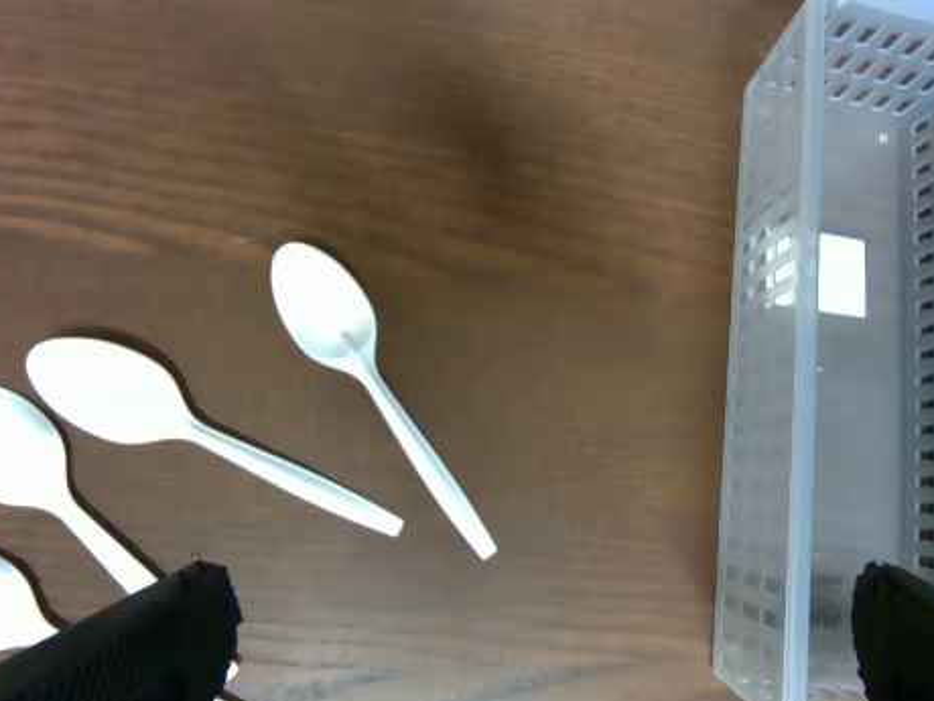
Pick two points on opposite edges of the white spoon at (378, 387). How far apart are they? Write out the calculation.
True size ≈ 17.2 cm
Edges: (282, 249), (493, 552)
Apparent size = √((493 − 282)² + (552 − 249)²) = 369 px
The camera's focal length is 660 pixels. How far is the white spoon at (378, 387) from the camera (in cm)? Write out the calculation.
Distance = focal length × true size / apparent size = 660 × 17.2 / 369 = 30.8 cm
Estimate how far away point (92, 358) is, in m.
0.285
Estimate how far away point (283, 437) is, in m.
0.298
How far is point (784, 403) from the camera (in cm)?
27.4
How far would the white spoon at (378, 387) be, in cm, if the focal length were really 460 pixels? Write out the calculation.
Distance = focal length × true size / apparent size = 460 × 17.2 / 369 = 21.4 cm
